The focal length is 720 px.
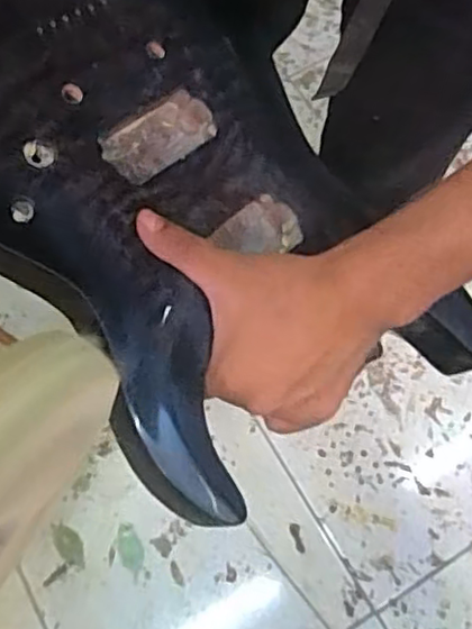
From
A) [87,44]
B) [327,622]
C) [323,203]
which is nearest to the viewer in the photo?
[87,44]

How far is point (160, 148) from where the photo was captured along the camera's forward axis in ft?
1.486

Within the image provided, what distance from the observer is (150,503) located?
1.068 meters

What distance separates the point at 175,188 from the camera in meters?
0.428

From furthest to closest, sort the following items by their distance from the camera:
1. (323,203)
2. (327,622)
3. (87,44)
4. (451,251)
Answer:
(327,622) → (323,203) → (87,44) → (451,251)

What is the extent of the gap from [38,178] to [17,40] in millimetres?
87

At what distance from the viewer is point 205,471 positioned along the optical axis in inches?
15.76

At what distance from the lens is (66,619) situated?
1008 millimetres

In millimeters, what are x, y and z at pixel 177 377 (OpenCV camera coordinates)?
(-34, 34, 405)

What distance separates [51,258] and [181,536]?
2.494 feet

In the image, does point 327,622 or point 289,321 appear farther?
point 327,622

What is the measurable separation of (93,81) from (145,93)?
0.034 meters

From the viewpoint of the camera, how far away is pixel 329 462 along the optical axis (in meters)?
1.117

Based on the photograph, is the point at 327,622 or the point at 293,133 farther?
the point at 327,622

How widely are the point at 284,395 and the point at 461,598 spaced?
0.798 metres

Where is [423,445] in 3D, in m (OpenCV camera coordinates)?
(0.272, 0.188, 1.136)

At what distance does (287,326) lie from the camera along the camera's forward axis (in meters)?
0.404

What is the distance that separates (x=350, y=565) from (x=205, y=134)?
78.5 cm

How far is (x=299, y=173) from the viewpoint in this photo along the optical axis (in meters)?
0.478

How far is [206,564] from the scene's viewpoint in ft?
3.476

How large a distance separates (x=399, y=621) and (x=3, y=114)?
0.923 metres

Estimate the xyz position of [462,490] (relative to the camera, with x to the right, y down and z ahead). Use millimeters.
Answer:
(323, 248, 1126)

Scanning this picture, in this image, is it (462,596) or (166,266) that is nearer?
(166,266)
